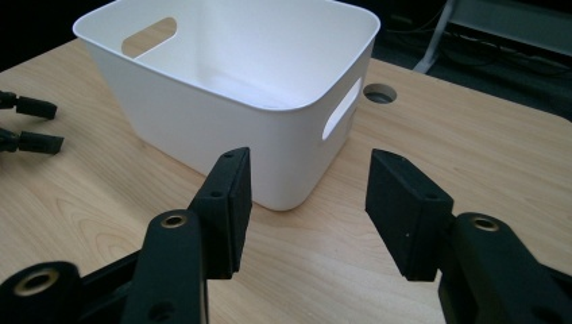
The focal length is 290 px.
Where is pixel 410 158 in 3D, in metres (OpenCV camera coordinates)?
(0.152, -0.004, 0.356)

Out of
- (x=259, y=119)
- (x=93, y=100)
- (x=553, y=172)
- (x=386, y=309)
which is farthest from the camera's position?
(x=93, y=100)

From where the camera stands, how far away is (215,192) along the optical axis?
0.248 feet

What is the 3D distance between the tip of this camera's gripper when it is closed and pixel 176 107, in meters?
0.176

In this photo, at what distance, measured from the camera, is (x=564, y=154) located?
1.178 ft

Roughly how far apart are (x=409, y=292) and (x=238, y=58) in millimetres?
353

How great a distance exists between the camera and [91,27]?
0.945 feet

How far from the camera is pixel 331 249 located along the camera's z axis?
0.930 ft

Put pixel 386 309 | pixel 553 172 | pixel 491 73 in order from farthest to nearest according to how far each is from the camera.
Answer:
1. pixel 491 73
2. pixel 553 172
3. pixel 386 309

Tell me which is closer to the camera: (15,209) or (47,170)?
(15,209)

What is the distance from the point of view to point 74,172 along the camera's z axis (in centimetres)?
34.8

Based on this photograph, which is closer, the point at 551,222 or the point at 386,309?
the point at 386,309

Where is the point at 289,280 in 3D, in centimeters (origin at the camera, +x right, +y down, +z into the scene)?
(0.3, 10.7, 26.6)

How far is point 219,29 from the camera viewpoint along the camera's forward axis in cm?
39.6

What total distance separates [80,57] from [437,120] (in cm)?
59.3

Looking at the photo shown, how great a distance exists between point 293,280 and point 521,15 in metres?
1.583

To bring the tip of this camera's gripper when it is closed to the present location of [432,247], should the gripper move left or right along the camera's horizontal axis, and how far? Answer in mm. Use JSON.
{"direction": "right", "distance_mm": 29}

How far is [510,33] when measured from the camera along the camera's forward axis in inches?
51.30

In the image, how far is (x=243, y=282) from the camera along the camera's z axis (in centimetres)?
26.4

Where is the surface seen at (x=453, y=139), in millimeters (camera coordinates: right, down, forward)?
(217, -28, 375)

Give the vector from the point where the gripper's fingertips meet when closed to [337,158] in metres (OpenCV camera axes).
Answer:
(0.055, -0.010, 0.244)

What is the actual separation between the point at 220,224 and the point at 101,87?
0.488 metres

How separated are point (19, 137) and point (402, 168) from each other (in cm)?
41.5

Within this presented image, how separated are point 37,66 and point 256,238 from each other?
1.651 ft

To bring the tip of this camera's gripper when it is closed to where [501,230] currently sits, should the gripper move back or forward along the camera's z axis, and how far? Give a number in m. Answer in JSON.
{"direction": "back", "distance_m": 0.048}

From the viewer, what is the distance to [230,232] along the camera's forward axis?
2.96 inches

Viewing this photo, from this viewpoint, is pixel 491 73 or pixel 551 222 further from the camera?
pixel 491 73
